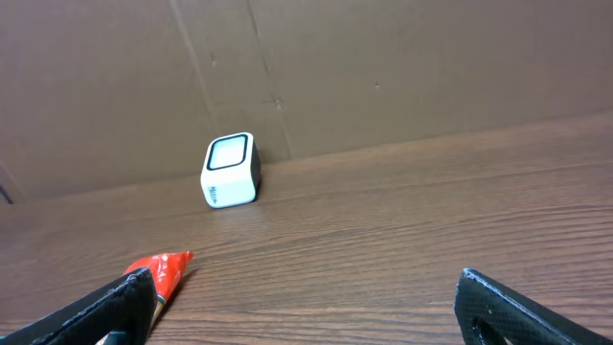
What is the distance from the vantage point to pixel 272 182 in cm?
58.9

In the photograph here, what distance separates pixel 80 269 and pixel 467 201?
57.4 centimetres

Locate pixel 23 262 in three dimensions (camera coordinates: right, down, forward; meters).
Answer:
(-0.490, 0.159, 0.539)

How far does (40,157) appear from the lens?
30.92 inches

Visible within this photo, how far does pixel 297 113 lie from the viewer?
0.627m

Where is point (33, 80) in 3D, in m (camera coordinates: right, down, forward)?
(-0.605, -0.201, 0.688)

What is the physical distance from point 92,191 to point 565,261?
3.052 feet

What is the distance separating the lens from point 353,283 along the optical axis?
32.9 cm

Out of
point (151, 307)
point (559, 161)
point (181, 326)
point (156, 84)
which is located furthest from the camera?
point (156, 84)

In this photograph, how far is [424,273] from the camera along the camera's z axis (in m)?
0.318

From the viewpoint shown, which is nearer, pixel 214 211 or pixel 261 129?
pixel 214 211

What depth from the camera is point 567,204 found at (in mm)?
358

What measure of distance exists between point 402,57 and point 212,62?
1.180 ft

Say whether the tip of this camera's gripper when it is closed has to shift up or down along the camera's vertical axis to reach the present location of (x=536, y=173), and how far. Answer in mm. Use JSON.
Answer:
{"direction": "up", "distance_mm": 31}

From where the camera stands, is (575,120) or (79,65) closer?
(575,120)

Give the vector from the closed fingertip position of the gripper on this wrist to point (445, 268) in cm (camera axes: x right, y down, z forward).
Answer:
(14.6, 6.5, 22.2)

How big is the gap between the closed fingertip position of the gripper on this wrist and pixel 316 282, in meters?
0.264

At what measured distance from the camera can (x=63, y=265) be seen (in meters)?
0.495

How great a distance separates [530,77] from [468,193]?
27.6 cm

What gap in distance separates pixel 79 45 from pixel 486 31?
0.772 metres

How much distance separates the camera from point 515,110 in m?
0.559

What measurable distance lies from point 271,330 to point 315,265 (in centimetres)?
9.0

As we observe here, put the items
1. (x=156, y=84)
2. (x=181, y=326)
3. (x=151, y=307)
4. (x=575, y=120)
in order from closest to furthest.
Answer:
(x=151, y=307), (x=181, y=326), (x=575, y=120), (x=156, y=84)

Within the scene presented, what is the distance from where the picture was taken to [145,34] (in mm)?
600

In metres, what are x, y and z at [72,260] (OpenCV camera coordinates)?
(-0.382, 0.147, 0.508)

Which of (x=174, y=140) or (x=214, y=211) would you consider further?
(x=174, y=140)

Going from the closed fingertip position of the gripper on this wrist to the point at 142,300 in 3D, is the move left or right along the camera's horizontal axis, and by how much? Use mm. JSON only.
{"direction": "left", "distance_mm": 46}
